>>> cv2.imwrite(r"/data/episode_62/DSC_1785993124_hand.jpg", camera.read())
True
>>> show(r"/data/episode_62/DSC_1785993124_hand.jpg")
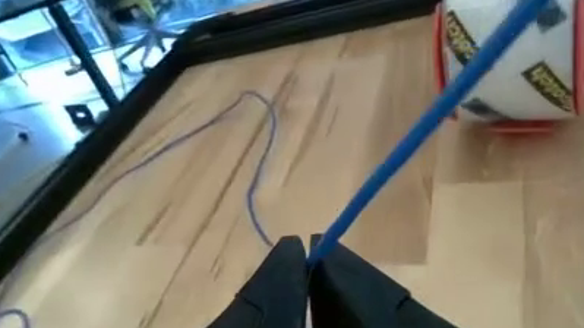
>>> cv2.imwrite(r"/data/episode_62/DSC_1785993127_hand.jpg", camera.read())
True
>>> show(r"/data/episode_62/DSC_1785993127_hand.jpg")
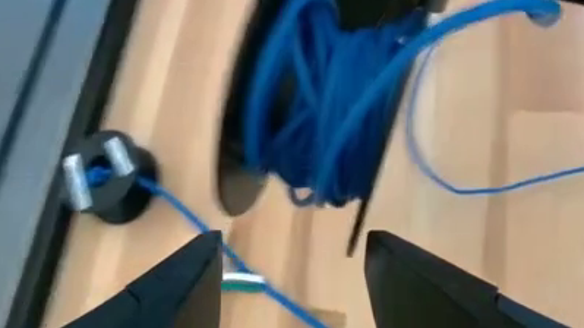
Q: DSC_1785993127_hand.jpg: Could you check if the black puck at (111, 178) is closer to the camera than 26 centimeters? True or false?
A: false
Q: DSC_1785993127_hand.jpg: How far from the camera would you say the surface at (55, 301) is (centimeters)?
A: 34.9 centimeters
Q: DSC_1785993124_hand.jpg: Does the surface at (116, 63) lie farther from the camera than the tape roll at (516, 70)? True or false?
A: true
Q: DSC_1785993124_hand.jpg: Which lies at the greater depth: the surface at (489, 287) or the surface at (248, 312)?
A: the surface at (489, 287)
